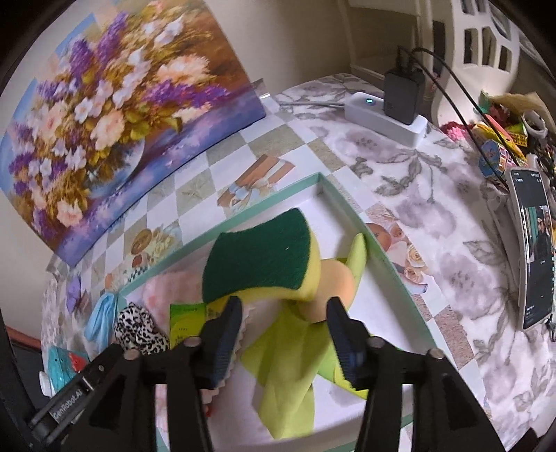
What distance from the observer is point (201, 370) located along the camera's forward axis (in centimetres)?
6.4

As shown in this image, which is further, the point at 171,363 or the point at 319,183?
the point at 319,183

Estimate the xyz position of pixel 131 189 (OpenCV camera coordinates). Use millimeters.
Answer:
(-276, -102, 312)

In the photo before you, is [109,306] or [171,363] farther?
[109,306]

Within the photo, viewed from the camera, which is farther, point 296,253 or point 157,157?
point 157,157

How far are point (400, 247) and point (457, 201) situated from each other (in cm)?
9.8

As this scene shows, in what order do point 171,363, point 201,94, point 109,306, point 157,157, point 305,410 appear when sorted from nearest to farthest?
1. point 171,363
2. point 305,410
3. point 109,306
4. point 201,94
5. point 157,157

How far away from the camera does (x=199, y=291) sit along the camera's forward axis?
0.634 ft

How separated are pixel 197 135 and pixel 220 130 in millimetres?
39

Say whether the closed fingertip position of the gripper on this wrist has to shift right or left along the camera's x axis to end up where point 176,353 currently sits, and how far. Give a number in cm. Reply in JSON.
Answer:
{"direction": "left", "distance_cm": 4.2}

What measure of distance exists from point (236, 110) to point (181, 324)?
31.5 cm

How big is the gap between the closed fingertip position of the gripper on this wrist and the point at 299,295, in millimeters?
16

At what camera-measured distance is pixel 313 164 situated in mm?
242

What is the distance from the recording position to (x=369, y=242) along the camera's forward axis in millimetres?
166

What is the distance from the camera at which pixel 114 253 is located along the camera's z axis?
296 millimetres

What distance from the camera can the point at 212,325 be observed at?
0.290 ft

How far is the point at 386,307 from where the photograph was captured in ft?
0.519

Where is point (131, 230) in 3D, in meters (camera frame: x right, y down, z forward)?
(-0.259, -0.024, 0.302)

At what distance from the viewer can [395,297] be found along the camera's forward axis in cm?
15.3

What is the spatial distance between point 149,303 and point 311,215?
0.197 metres

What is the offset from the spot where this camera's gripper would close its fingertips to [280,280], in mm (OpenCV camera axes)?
(-2, -13, 9)

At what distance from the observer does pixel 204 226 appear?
0.817 feet

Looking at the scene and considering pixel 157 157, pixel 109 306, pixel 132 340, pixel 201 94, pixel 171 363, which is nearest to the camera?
pixel 171 363

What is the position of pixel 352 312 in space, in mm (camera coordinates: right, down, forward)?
(59, 57, 167)

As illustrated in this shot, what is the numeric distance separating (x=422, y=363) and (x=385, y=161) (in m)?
0.223

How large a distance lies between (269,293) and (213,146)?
0.288 meters

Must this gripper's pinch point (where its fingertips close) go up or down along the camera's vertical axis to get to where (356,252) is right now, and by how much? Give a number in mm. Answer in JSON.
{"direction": "up", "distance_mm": 31}
